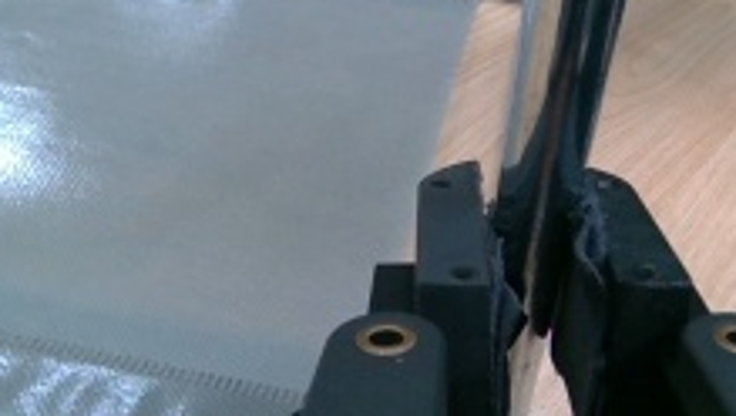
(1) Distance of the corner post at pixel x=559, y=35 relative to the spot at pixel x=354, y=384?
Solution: 4.4 cm
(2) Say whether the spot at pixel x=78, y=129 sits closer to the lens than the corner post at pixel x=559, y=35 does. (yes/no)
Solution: no
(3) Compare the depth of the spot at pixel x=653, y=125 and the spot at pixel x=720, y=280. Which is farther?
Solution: the spot at pixel x=653, y=125
